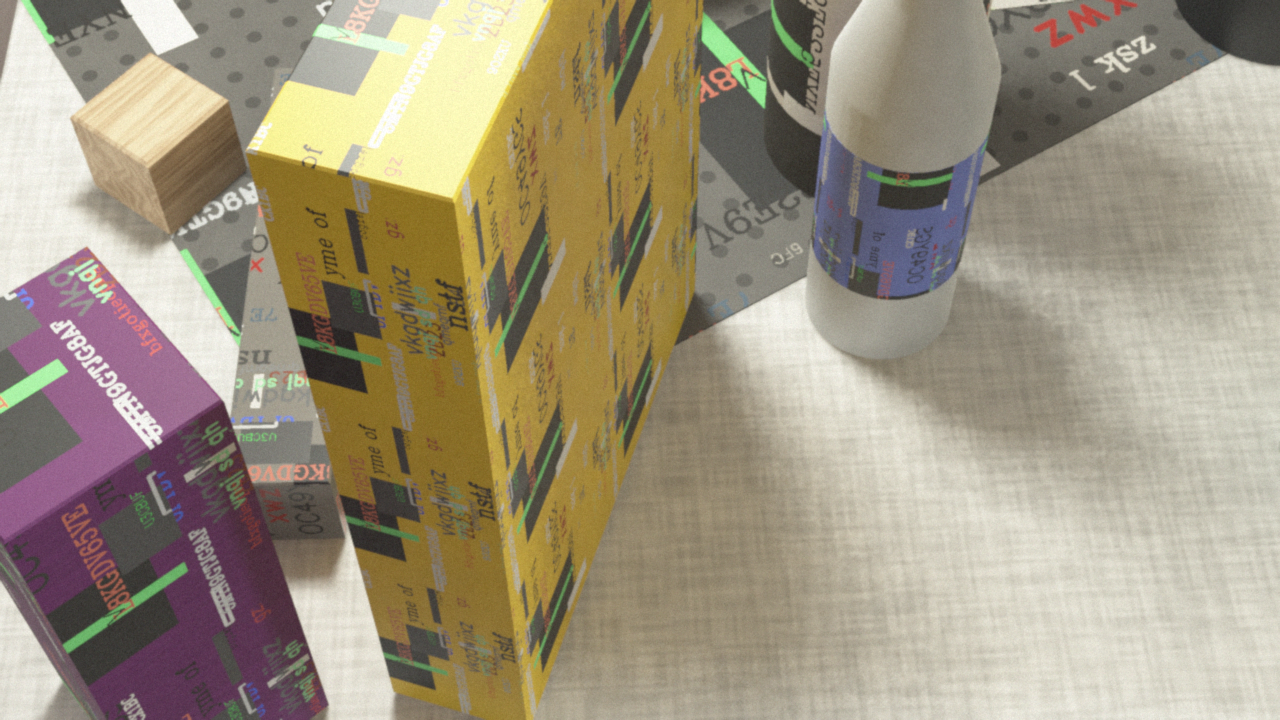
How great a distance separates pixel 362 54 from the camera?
44.1cm

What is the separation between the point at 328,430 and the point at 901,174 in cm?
24.0

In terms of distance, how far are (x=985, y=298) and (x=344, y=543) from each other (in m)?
0.280

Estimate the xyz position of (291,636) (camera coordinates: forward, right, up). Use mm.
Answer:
(612, -115, -91)

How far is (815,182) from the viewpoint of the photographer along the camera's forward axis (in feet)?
2.585

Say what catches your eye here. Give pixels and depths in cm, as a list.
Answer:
- block [160,142]: 75.5 cm

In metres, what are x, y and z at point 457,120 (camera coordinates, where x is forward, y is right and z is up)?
(0.429, -0.042, 0.056)

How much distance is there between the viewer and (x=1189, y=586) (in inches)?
27.11

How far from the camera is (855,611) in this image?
0.684 m

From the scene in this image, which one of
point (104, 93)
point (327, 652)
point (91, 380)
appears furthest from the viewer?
point (104, 93)

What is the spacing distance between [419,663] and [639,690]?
0.272ft

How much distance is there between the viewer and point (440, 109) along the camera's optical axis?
16.97 inches

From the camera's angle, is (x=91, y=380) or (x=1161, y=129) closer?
(x=91, y=380)

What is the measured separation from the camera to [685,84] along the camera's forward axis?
63.9cm

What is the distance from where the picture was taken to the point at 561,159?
499 millimetres

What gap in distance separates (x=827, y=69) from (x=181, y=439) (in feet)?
1.095

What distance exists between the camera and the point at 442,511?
1.768 ft

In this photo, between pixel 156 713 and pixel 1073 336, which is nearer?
pixel 156 713
